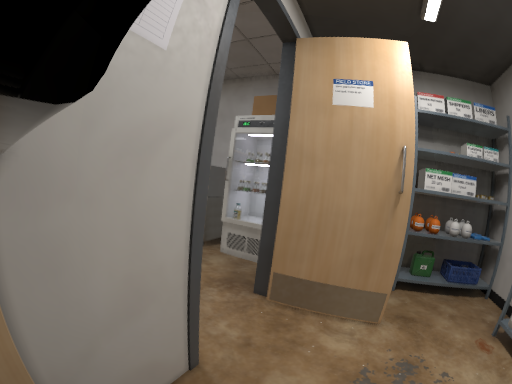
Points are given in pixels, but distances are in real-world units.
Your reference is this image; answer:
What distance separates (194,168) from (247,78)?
295.0 centimetres

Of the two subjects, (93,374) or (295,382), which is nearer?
(93,374)

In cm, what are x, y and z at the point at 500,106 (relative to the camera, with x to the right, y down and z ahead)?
(277.4, -97.0, 137.8)

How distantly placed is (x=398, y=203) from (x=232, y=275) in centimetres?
150.2

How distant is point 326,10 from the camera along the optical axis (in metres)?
1.487

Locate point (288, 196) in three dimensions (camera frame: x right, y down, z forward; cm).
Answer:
(21.8, 3.0, 152.5)

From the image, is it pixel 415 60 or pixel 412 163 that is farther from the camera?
pixel 415 60

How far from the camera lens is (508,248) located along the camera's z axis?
118.9 centimetres

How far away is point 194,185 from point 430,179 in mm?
2043

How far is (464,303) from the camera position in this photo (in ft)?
4.366

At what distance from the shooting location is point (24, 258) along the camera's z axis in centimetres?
27.1

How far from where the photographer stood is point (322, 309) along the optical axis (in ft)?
4.634

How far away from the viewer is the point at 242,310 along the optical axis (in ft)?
4.624

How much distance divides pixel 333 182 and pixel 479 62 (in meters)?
2.274

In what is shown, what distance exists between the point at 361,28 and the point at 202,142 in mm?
2008

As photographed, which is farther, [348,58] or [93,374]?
[348,58]

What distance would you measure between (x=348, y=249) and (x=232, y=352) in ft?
3.060

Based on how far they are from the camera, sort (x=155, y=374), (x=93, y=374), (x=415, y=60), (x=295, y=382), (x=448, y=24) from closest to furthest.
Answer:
1. (x=93, y=374)
2. (x=155, y=374)
3. (x=295, y=382)
4. (x=448, y=24)
5. (x=415, y=60)

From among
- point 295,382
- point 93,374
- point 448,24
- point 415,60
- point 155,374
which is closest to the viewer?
point 93,374

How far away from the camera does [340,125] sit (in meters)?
1.382

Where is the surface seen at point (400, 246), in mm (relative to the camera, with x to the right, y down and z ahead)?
(915, 345, 1221)

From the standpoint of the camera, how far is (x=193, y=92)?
0.672 metres

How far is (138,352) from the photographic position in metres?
0.546
